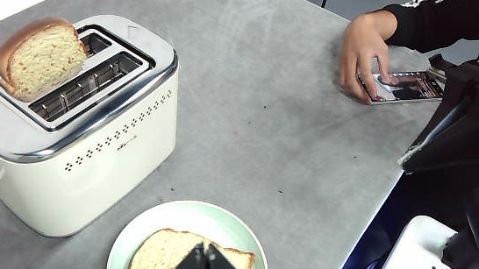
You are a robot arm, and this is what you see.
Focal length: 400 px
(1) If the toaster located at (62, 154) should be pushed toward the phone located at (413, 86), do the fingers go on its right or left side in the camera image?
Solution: Left
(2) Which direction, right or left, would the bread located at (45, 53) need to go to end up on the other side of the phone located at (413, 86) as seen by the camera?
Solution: Right
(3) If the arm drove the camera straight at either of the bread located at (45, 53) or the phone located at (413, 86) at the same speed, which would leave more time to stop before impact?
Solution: The phone
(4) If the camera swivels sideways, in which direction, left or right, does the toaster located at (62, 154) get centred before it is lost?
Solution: Left
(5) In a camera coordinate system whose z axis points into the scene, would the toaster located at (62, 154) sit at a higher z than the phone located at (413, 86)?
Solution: No
